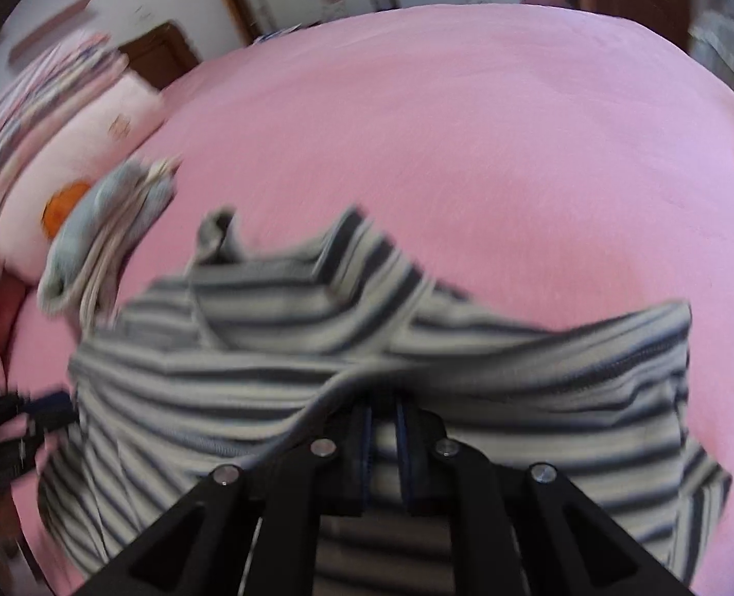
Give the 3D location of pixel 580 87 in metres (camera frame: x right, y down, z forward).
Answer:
(0.238, -0.243, 0.235)

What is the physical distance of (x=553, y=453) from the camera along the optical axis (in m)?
0.10

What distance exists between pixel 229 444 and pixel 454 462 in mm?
112

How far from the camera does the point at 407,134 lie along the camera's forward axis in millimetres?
241

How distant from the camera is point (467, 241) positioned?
167mm

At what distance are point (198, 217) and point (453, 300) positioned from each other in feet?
0.85

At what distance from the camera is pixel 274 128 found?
1.093ft

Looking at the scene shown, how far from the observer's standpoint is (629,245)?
13.4 centimetres

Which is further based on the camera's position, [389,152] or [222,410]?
[389,152]

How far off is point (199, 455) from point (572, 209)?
0.830ft

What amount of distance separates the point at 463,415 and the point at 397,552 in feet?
0.21

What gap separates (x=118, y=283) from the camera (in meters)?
0.28

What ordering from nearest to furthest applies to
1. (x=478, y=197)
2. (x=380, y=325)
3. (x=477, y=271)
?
1. (x=380, y=325)
2. (x=477, y=271)
3. (x=478, y=197)

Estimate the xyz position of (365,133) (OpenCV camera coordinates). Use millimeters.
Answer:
(-3, -149, 260)

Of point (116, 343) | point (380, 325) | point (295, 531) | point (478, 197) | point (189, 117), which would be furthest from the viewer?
point (189, 117)

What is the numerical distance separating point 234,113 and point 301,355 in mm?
498

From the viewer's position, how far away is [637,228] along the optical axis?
5.41 inches

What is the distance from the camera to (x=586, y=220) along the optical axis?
15.1 cm

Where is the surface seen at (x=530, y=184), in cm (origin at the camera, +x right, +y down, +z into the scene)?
(10.6, -7.5, 17.6)

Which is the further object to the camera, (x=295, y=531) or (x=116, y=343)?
(x=116, y=343)

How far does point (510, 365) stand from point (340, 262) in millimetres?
86

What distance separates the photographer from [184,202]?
12.08 inches

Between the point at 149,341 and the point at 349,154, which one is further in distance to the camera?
the point at 349,154
